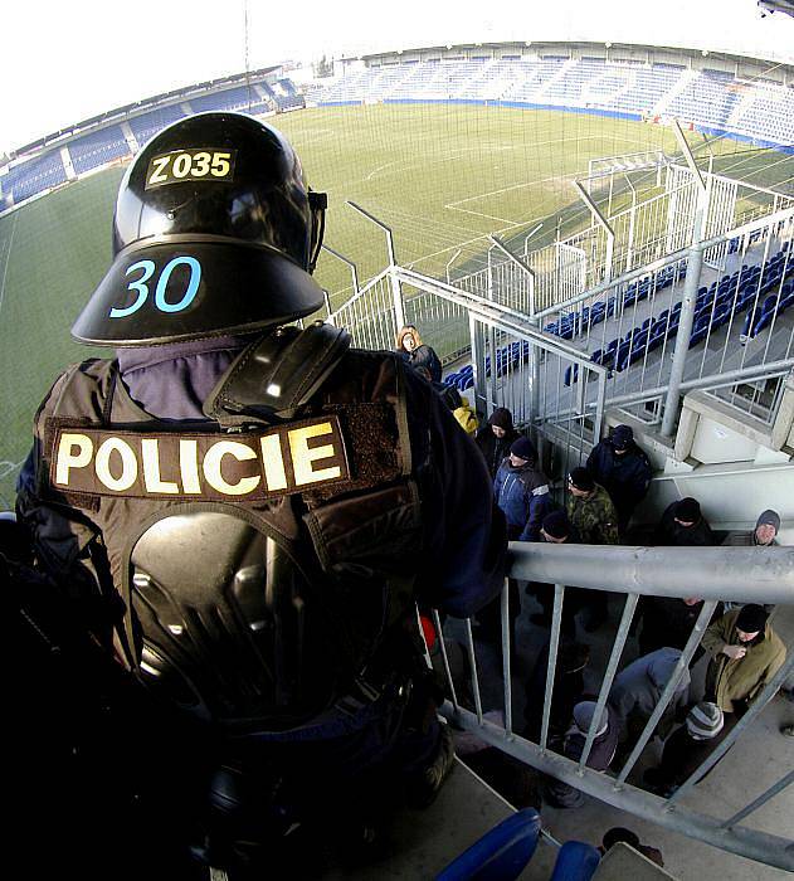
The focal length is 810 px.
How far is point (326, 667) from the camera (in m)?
1.037
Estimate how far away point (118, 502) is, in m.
0.931
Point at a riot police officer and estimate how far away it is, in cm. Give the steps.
Position in the image: (254, 486)
Opposite edges: (164, 134), (335, 813)
Span in pixels = √((335 − 164)² + (813 − 134)²) = 700 px
Actual span ≈ 84.2 cm
Distance from the camera = focal length × actual span ÷ span in pixels = 810 × 84.2 ÷ 700 = 97.4 cm
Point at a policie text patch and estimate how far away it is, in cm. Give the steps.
Position in the image: (200, 461)
Opposite edges: (52, 466), (346, 458)
Span in pixels = √((346 − 52)² + (466 − 458)²) = 294 px
Actual span ≈ 33.2 cm
Distance from the camera = focal length × actual span ÷ span in pixels = 810 × 33.2 ÷ 294 = 91.5 cm
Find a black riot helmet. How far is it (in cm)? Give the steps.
Position in the image: (208, 237)
Opposite edges: (112, 345), (288, 144)
Span in pixels = √((288 − 112)² + (345 − 144)²) = 267 px
Actual span ≈ 33.4 cm
Distance from the camera = focal length × actual span ÷ span in pixels = 810 × 33.4 ÷ 267 = 101.3 cm
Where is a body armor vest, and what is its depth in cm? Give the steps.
Position in the image: (253, 526)
Opposite edges: (113, 364), (351, 711)
Span in pixels = √((351 − 113)² + (711 − 364)²) = 421 px
Actual span ≈ 49.1 cm
Distance from the camera = focal length × actual span ÷ span in pixels = 810 × 49.1 ÷ 421 = 94.5 cm
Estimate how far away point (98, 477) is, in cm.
92.5
